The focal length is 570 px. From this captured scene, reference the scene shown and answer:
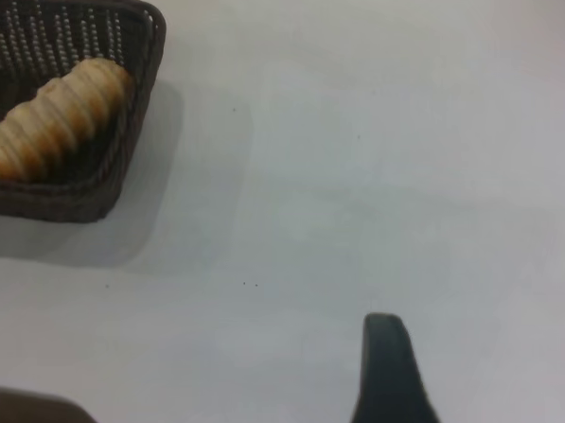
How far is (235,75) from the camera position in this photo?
566 millimetres

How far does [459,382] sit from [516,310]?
7.7cm

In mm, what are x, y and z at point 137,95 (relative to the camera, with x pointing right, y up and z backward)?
(-107, 86, -424)

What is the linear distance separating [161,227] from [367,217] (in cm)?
17.4

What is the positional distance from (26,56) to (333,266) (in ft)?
1.097

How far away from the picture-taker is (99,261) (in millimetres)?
460

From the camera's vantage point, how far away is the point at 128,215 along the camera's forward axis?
0.483m

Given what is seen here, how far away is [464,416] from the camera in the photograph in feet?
1.356

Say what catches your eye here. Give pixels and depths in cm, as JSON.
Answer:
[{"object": "basket", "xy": [91, 193], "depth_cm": 38.0}, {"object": "bread", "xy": [53, 117], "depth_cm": 44.4}]

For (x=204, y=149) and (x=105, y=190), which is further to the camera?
(x=204, y=149)

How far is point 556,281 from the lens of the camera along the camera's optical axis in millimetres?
469

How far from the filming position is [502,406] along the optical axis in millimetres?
418

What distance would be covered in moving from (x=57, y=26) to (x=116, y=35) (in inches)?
2.15

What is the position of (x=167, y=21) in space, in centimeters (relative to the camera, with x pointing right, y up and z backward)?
(-12.0, 19.8, -59.9)

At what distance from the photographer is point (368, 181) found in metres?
0.510

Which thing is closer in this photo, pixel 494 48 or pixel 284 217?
pixel 284 217

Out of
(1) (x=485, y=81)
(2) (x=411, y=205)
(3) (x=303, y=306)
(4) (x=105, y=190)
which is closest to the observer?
(4) (x=105, y=190)

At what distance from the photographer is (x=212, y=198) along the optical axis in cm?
49.4
